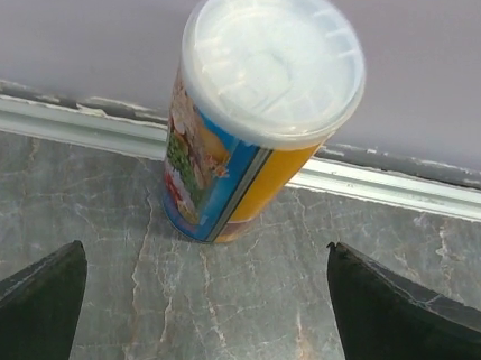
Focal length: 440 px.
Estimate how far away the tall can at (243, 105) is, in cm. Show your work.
Real span: about 6.0 cm
Opposite edges: (182, 48), (304, 162)
Apparent span = sqrt((304 - 182)^2 + (162 - 48)^2) = 167 px
Distance = focal length * real span / apparent span = 440 * 6.0 / 167 = 15.8 cm
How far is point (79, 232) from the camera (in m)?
0.262
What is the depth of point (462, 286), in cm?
29.2
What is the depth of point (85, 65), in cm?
30.7
